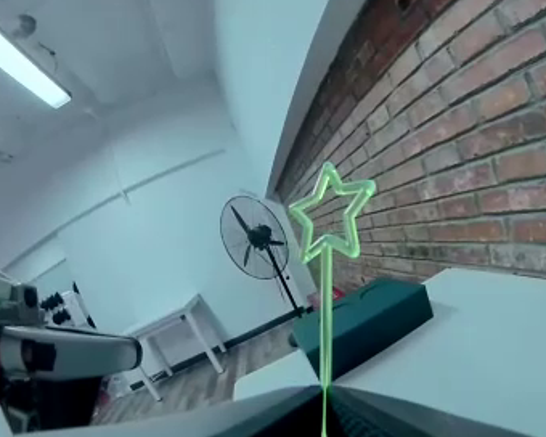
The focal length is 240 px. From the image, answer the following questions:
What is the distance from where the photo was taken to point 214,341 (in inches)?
102.09

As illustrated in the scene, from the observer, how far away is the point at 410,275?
0.714m

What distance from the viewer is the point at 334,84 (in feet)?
2.651

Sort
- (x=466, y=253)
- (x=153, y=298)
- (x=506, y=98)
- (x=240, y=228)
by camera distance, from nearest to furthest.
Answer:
(x=506, y=98) → (x=466, y=253) → (x=240, y=228) → (x=153, y=298)

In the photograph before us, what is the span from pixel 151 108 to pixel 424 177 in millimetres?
3153

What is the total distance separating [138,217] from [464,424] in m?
3.068

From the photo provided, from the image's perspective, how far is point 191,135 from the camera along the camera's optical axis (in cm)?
281.8

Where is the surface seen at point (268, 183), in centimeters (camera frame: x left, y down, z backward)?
(3.7, -29.7, -212.7)

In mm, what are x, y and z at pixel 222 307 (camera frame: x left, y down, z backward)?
(601, 988, -2647)

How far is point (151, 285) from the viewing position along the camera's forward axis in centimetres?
261.2

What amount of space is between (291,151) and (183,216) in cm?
161.2

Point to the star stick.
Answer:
(325, 344)

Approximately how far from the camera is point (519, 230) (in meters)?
0.303

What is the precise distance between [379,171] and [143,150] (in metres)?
2.802

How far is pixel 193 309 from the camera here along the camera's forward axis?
8.586 ft

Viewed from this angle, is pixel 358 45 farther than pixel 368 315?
Yes

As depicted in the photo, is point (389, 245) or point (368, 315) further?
point (389, 245)

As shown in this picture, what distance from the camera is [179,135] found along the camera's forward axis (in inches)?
110.44
